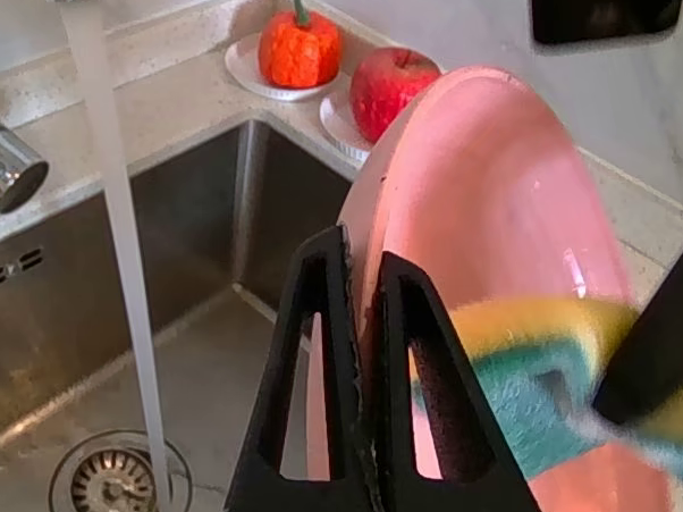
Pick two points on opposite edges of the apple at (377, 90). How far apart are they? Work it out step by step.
Actual span ≈ 7.1 cm
Opposite edges: (353, 116), (415, 52)
Apparent span = sqrt((415 - 353)^2 + (116 - 52)^2) = 89 px
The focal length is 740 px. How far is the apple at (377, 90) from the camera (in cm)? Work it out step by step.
Distance = focal length * actual span / apparent span = 740 * 7.1 / 89 = 59.0 cm
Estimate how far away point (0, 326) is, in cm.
59.0
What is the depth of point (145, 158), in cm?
60.9
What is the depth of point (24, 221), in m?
0.548
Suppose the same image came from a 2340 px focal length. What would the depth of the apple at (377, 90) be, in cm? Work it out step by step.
Distance = focal length * actual span / apparent span = 2340 * 7.1 / 89 = 186.7 cm
